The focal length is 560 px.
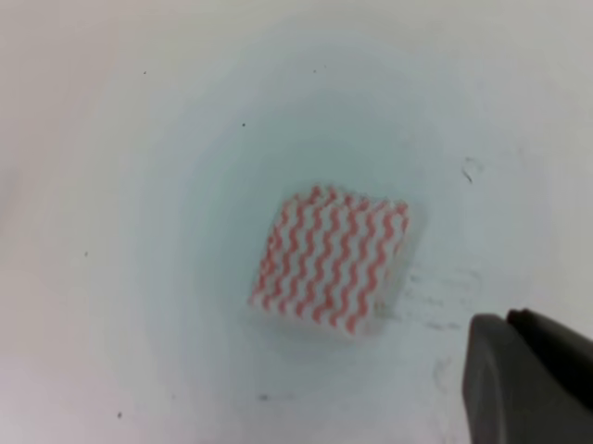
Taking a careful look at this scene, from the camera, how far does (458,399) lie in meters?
0.370

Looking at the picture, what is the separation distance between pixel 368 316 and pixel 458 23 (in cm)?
28.7

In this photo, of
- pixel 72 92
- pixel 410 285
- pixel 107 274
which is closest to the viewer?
pixel 410 285

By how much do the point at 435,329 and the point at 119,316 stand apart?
0.259m

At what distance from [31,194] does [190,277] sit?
223 mm

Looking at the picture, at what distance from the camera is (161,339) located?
1.494 ft

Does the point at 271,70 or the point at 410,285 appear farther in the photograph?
the point at 271,70

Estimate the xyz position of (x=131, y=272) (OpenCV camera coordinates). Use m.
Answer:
(-0.136, 0.030, 0.495)

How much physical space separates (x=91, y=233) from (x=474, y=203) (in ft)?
1.120

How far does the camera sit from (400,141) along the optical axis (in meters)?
0.474

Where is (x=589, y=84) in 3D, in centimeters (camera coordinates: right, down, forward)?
(23.7, -12.1, 44.4)

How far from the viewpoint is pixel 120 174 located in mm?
555

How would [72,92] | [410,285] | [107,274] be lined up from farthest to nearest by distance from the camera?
[72,92] > [107,274] > [410,285]

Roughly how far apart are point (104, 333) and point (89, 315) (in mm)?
25

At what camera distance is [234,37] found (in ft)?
1.955

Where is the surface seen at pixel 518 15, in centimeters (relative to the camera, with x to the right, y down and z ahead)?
(20.3, -19.5, 49.6)

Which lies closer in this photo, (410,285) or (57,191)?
(410,285)

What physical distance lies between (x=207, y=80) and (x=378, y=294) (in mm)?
300

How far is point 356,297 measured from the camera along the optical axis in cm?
41.9

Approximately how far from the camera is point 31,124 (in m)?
0.633

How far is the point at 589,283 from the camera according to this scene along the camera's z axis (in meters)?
0.378

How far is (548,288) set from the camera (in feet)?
1.261

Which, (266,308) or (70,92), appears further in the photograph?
(70,92)
